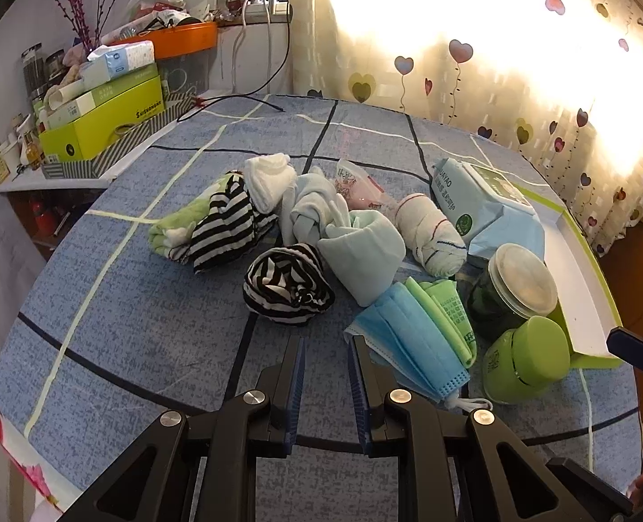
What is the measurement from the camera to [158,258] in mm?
218

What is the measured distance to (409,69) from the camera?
48.0 cm

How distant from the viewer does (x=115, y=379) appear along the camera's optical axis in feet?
0.47

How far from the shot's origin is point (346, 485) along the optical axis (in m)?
0.12

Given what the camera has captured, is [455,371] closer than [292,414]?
No

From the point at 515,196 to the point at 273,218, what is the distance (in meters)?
0.24

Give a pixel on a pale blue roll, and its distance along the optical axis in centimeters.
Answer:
(364, 254), 18.1 centimeters

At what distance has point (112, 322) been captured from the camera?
17.2 cm

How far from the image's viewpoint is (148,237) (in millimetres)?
234

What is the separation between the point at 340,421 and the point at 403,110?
64.3cm

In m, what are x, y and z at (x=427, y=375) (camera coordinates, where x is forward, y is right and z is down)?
(0.150, 0.066, 0.069)

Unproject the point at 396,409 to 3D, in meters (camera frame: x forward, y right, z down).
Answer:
(0.071, 0.022, 0.043)

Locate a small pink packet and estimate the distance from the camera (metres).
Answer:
(352, 184), 0.246 metres

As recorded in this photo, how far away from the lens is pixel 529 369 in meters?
0.13

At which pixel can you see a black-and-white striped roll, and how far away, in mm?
(287, 287), 188 mm

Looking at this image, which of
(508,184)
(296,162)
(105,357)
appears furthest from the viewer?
(296,162)

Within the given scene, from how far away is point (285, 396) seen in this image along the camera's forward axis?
77mm

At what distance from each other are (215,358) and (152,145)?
14.80 inches

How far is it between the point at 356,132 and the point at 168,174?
30.8 cm

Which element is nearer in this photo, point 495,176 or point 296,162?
point 495,176
